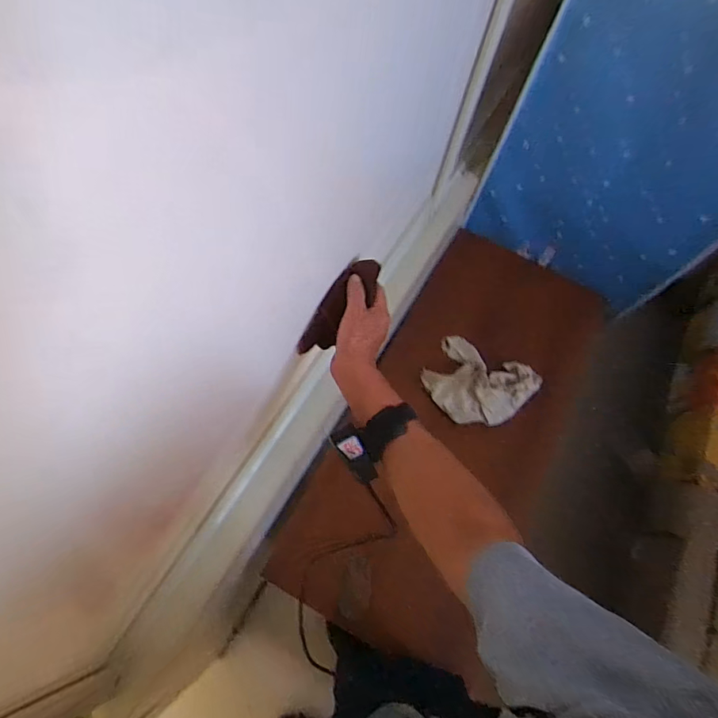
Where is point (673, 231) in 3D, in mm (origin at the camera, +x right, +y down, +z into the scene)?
(536, -218, 784)

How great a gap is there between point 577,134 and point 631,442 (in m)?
0.794

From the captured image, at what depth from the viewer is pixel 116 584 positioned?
1.876 ft

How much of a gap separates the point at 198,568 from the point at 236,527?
0.244 ft

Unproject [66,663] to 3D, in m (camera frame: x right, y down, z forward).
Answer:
(-0.320, 0.333, 0.502)

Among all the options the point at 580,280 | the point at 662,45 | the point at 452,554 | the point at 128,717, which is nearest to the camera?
the point at 452,554

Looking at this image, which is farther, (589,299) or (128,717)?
(589,299)

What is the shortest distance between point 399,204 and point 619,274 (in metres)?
0.527

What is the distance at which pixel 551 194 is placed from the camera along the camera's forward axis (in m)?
0.936

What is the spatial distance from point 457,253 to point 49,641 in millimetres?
1217

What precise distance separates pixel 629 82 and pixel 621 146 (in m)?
0.096

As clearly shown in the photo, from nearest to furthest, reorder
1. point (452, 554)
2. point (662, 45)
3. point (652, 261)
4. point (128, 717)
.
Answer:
1. point (452, 554)
2. point (128, 717)
3. point (662, 45)
4. point (652, 261)

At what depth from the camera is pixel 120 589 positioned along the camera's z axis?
573mm

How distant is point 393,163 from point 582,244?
0.474m

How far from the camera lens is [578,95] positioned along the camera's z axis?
76.4 centimetres

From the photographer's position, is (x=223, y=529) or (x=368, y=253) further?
(x=368, y=253)

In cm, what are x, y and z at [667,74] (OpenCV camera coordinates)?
(44.9, -41.4, 66.9)

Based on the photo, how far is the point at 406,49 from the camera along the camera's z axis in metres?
0.643

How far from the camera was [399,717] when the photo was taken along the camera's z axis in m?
0.507

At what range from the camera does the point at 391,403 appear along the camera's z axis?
51.6 cm

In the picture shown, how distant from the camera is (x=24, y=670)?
1.539ft

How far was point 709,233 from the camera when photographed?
72.4 cm

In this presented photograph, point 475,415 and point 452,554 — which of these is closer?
point 452,554
